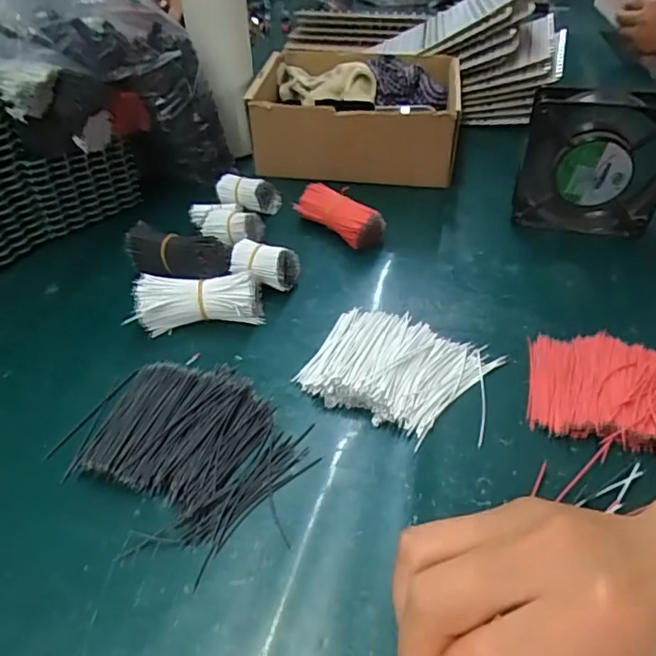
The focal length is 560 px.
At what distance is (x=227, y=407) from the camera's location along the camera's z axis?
0.35 meters

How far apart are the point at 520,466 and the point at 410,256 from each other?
0.728ft

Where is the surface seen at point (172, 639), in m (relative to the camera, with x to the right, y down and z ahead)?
(-0.072, 0.143, 0.256)

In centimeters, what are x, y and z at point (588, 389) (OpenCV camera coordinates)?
(17.1, 4.0, 36.4)

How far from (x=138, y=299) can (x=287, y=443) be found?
0.16 m

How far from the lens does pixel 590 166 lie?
477 mm

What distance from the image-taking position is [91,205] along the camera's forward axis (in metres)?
0.52

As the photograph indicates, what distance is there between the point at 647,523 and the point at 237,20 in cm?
53.8

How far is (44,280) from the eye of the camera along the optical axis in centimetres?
46.1

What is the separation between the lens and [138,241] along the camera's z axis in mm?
448

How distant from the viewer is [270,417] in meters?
0.36

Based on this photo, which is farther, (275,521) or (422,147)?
(422,147)

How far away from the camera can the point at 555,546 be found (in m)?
0.18

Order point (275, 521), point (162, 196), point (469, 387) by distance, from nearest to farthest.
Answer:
point (275, 521), point (469, 387), point (162, 196)

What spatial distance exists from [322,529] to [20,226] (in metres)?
0.37

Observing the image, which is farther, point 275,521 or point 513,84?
point 513,84

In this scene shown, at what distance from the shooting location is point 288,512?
308 millimetres

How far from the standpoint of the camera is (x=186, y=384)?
361 mm

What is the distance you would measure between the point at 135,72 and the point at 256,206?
0.15 m

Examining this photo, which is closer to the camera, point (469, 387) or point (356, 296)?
point (469, 387)

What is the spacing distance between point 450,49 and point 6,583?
66.2 centimetres

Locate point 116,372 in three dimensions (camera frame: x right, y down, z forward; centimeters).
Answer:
(-14.7, 3.1, 38.7)

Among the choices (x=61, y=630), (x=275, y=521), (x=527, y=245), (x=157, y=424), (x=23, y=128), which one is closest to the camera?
(x=61, y=630)
